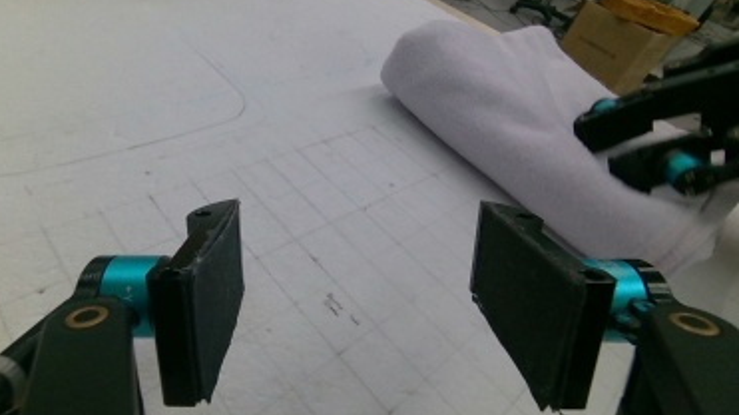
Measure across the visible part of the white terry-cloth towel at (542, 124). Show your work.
Real size ~ 18.4 cm
Opposite edges: (420, 26), (706, 256)
Size in pixels = sqrt((706 - 420)**2 + (256 - 26)**2) = 367 px
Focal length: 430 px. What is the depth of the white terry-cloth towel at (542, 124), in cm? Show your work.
Depth = focal length * real size / size in pixels = 430 * 18.4 / 367 = 21.6 cm
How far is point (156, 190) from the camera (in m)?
0.18
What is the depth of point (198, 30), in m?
0.29
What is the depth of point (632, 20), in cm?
218.2
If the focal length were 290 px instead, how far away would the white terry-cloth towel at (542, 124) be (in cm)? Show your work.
Depth = focal length * real size / size in pixels = 290 * 18.4 / 367 = 14.5 cm
